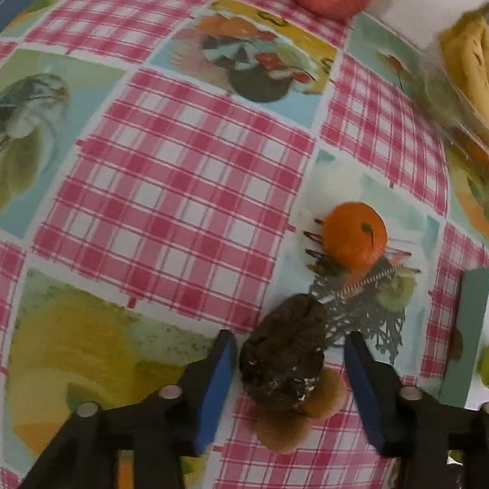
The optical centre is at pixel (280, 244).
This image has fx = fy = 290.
Along the camera axes (x forward, y right, z down), how far is the dark wrinkled avocado from the camera in each direction? Give signed values in millimeters. (113, -2, 39)
